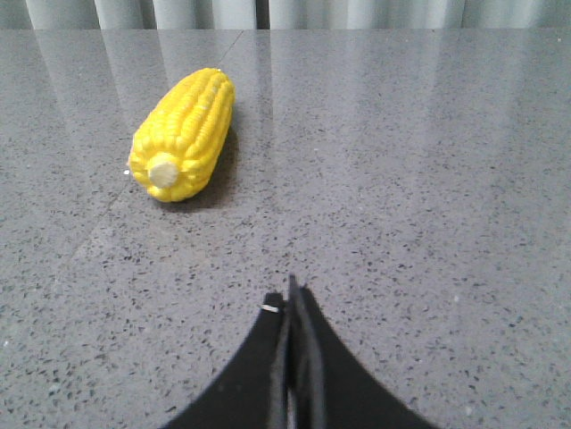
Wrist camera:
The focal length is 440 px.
Prompt: How far is the corn at (184,132) from the end effector fingertips?
Response: Around 15.2 centimeters, I'd say.

